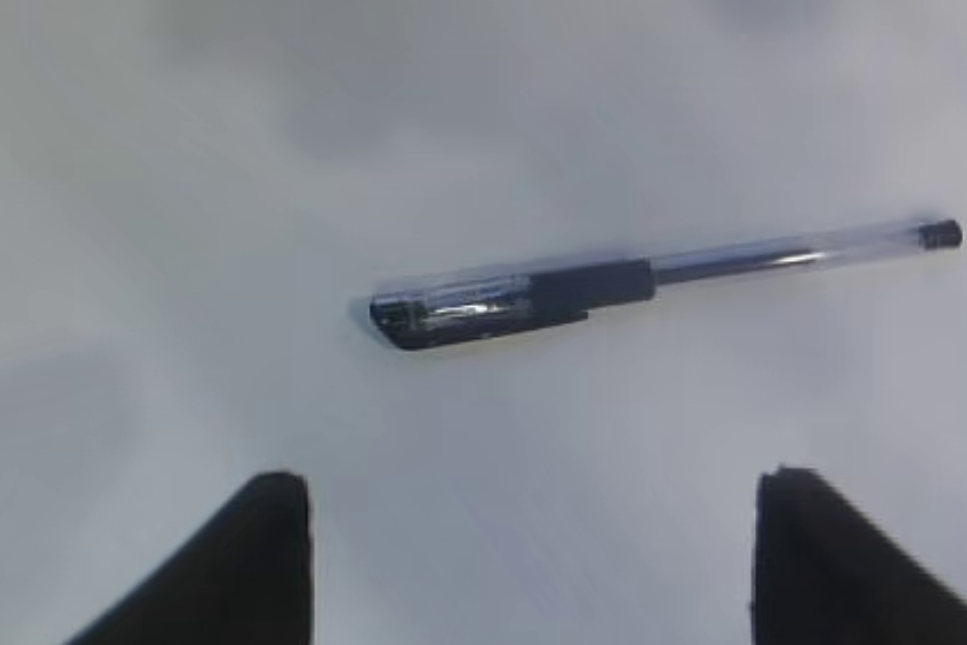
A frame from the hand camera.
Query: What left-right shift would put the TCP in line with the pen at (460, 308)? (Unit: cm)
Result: 1.6 to the left
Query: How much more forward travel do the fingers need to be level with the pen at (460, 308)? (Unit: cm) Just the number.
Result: 14.0
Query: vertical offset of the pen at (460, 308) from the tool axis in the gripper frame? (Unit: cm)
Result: 3.4 down
